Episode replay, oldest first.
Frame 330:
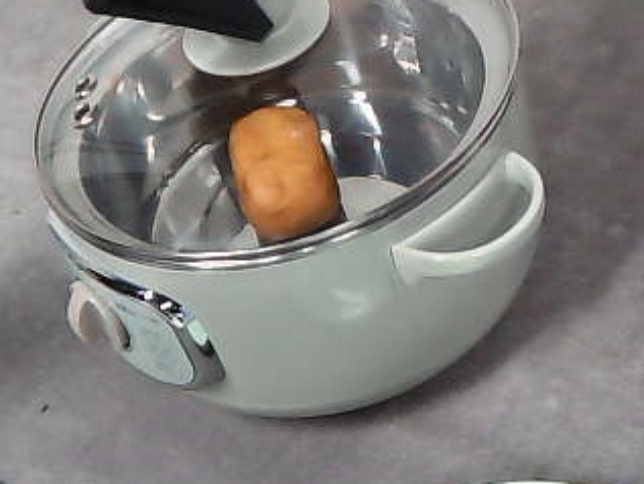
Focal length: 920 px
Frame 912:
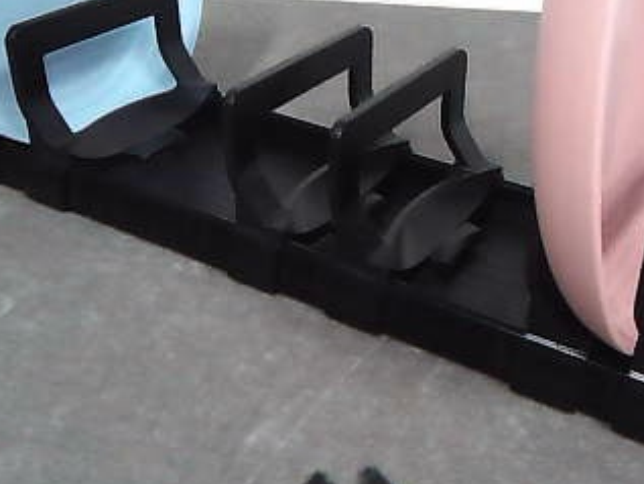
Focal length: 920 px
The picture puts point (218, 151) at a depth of 18.2 inches.
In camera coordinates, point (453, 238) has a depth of 15.1 inches.
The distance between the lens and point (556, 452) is 11.7 inches.
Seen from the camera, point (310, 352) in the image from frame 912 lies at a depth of 13.3 inches.
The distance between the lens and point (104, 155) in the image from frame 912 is 17.0 inches.
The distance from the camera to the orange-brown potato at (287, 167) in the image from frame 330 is 18.3 inches.
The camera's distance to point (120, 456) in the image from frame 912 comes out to 11.4 inches.
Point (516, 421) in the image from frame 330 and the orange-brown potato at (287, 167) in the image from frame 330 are 6.7 inches apart.
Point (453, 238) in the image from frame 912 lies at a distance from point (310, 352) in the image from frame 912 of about 3.4 inches.
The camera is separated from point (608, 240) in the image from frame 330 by 20.0 inches.
